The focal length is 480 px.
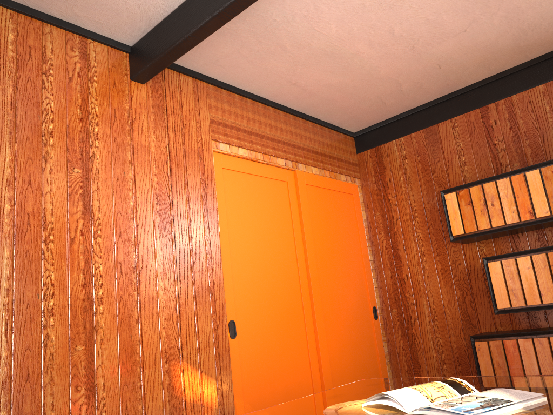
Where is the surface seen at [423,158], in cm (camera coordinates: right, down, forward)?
(123, -42, 403)

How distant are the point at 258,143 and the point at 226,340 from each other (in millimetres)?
1415

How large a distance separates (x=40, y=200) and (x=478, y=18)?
2.67 m

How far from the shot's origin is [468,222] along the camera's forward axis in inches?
134

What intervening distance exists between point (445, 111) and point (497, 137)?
49cm

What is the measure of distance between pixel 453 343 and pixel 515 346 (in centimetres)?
63

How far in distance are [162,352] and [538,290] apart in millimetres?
2349

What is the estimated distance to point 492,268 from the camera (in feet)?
10.7

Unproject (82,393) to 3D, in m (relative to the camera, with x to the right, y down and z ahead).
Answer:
(-0.86, 0.83, 2.13)

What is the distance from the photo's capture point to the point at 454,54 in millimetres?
3304

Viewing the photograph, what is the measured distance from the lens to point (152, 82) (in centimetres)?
287

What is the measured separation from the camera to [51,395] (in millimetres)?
2036

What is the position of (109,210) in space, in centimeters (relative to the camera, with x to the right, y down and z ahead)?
(-85, 2, 245)

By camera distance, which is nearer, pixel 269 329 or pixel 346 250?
pixel 269 329

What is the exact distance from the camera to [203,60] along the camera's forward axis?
302cm

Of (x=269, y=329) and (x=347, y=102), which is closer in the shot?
(x=269, y=329)

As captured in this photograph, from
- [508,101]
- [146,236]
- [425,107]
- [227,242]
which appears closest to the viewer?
[146,236]

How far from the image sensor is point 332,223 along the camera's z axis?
395cm

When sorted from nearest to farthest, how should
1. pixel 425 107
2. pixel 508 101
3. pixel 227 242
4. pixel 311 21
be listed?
pixel 311 21 → pixel 227 242 → pixel 508 101 → pixel 425 107

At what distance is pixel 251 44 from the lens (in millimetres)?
2906

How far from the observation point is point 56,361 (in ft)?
6.84

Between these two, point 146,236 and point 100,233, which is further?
point 146,236

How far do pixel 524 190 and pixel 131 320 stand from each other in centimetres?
258
